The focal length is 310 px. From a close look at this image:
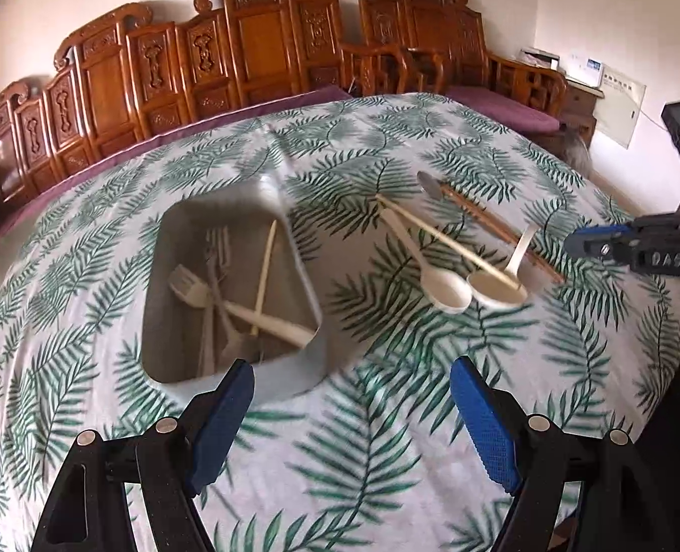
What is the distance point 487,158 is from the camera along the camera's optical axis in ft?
1.426

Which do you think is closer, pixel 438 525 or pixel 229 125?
pixel 438 525

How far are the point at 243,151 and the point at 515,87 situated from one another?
1393mm

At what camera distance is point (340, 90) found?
1.103 m

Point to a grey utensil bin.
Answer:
[304, 287]

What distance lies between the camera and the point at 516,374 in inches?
7.67

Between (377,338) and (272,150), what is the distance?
38.1cm

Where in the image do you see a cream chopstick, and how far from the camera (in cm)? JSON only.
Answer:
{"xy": [264, 280], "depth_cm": 26.7}

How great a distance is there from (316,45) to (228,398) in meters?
1.407

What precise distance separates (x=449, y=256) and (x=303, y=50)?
123.5 centimetres

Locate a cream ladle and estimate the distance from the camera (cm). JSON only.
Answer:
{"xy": [495, 289], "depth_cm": 22.9}

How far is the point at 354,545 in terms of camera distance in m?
0.127

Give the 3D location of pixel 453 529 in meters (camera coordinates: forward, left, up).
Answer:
(0.127, -0.066, -0.151)

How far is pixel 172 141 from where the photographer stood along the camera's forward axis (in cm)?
91.6

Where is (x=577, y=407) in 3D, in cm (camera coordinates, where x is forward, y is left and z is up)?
(16.6, -18.0, -10.0)

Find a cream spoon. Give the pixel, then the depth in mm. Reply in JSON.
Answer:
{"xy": [434, 276], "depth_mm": 263}

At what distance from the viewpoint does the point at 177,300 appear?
0.805 ft

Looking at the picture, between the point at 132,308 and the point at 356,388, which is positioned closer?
the point at 356,388

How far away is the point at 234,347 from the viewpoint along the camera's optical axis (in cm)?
22.4

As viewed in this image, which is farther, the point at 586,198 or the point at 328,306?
the point at 586,198

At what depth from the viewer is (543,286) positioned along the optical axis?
251mm
